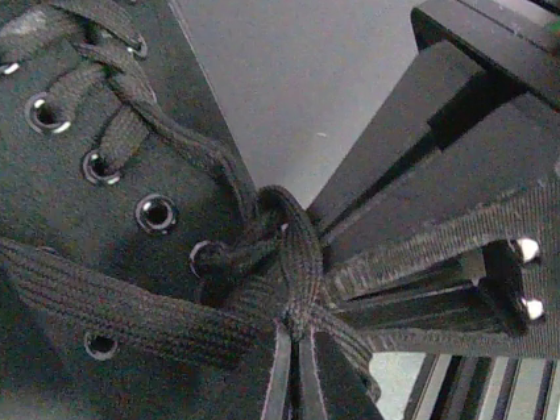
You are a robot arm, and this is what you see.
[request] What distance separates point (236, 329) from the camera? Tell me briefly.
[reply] Roughly 4.0 inches from the viewpoint.
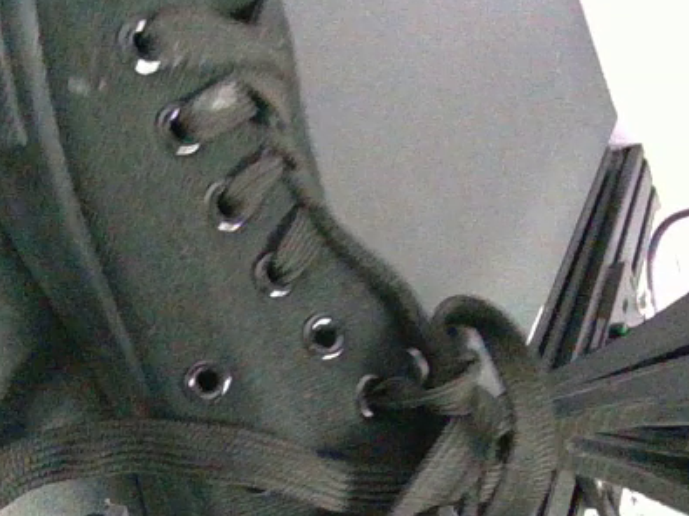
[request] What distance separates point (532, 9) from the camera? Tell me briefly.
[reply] Roughly 18.9 inches from the viewpoint.
